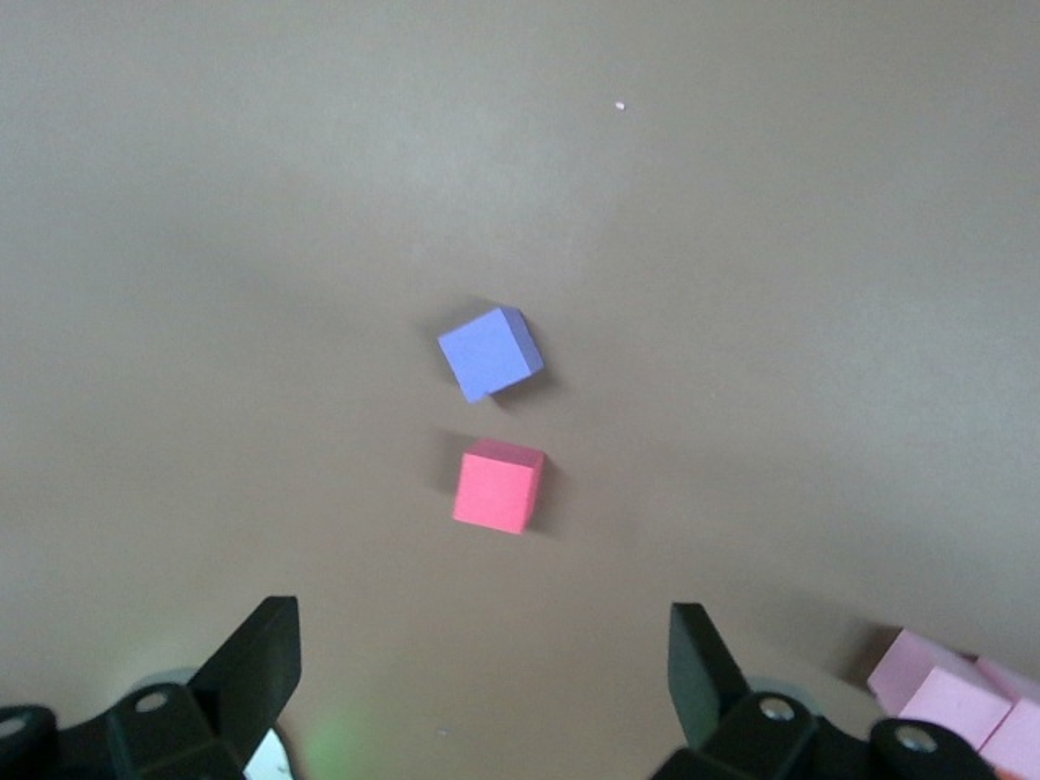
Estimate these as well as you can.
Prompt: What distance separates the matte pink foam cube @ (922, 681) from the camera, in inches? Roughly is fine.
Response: 19 inches

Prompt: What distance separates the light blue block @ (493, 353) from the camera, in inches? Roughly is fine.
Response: 20 inches

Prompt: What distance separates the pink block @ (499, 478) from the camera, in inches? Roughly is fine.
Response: 21 inches

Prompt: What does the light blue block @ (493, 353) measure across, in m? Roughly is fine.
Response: 0.07 metres

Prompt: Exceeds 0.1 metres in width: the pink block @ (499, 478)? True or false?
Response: false

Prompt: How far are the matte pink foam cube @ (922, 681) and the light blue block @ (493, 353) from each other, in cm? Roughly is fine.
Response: 42 centimetres

